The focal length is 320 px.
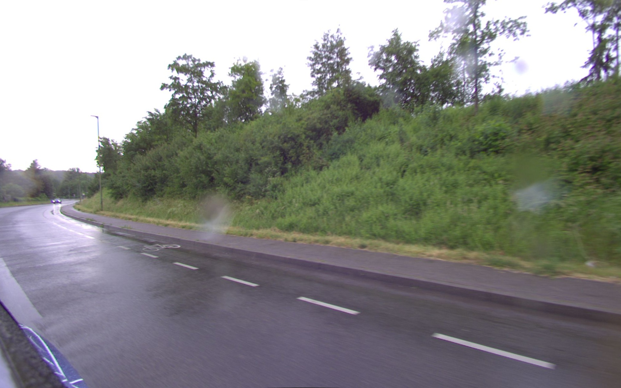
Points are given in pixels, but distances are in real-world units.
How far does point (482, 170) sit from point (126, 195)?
28.4 m

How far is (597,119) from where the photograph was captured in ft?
29.1

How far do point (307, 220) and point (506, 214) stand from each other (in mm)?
5600

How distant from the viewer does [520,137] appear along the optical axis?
9986mm

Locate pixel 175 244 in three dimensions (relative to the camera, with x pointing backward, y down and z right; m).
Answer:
(-10.71, 1.67, -4.31)

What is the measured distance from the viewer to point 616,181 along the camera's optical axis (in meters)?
7.26

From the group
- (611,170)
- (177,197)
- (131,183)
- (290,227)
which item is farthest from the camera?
(131,183)

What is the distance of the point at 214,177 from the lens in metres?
18.0

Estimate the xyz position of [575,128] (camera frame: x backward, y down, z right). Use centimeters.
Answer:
(-922, -178, 772)

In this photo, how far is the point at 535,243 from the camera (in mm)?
6515

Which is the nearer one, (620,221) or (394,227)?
(620,221)

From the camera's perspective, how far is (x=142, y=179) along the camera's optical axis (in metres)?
23.1

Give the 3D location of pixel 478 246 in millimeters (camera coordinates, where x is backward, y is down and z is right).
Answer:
(-7150, 1157, 3821)

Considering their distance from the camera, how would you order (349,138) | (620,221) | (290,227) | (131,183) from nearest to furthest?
(620,221) < (290,227) < (349,138) < (131,183)

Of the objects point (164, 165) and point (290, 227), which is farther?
point (164, 165)

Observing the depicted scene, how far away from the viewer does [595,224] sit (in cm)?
656

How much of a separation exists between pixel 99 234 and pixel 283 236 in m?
9.01

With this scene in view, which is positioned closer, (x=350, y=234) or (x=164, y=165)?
(x=350, y=234)

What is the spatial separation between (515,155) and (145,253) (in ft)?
75.5

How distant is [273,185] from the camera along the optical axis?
13.7 meters

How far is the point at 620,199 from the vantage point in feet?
21.8

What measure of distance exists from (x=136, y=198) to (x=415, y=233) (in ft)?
78.6

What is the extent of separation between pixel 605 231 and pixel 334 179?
7744mm
